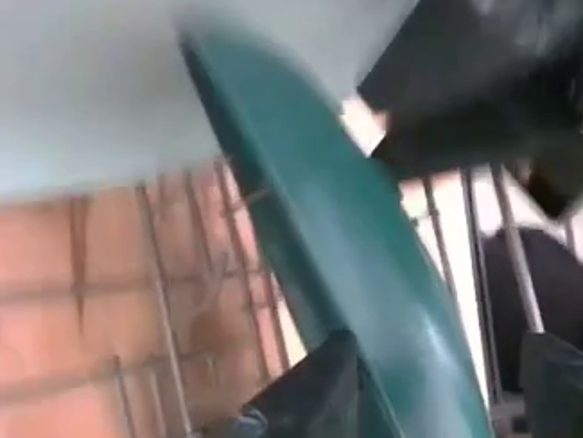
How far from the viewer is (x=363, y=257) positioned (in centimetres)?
11.1

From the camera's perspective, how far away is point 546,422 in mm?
86

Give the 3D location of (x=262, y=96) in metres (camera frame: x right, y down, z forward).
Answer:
(-0.005, -0.024, 0.119)

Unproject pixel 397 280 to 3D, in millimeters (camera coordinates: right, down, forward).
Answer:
(21, 12, 113)

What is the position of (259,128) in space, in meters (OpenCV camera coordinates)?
(-0.006, -0.017, 0.114)

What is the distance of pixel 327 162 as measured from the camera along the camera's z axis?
117mm

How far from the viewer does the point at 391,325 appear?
10.8cm

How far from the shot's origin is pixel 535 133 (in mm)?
152

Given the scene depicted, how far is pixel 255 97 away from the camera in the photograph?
118mm

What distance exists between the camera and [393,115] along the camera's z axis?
5.62 inches

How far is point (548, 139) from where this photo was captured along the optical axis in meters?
0.154

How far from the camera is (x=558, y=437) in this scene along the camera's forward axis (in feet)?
0.265

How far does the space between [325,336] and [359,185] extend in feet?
0.103
